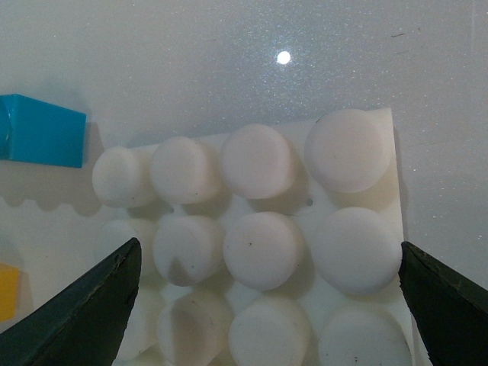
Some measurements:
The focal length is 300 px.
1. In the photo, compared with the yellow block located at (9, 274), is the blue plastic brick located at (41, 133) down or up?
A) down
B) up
B) up
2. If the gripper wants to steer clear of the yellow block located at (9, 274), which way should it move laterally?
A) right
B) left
A) right
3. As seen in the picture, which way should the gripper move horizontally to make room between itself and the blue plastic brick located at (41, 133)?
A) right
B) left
A) right
